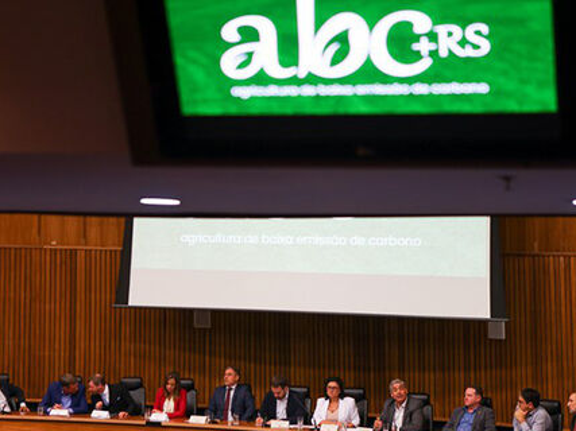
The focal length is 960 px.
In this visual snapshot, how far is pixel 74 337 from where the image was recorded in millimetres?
10219

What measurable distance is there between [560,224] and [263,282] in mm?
2927

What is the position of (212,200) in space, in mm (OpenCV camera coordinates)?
(-222, -46, 2812)

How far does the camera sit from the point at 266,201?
2.80 m

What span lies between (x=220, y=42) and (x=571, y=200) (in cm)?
132

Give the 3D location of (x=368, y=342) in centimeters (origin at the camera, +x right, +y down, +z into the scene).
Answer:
(83, 131, 980)

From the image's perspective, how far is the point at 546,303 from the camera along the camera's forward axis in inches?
366

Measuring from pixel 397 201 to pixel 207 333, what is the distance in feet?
25.1

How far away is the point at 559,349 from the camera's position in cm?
924

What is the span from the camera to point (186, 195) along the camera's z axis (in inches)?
106

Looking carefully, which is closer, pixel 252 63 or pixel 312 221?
pixel 252 63

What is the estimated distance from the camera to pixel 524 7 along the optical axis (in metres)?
1.55

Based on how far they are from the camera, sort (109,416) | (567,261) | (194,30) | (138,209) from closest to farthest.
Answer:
1. (194,30)
2. (138,209)
3. (109,416)
4. (567,261)

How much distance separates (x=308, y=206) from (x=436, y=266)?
601 cm

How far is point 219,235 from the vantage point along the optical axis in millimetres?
9365

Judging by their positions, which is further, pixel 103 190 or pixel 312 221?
pixel 312 221

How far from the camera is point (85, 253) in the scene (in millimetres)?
10250

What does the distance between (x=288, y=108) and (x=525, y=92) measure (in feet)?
1.34

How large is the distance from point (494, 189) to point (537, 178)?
0.82ft

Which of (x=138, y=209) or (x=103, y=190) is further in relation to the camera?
(x=138, y=209)

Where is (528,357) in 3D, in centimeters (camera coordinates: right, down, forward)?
(234, 139, 931)

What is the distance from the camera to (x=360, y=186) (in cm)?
225

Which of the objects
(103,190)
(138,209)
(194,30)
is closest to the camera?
(194,30)
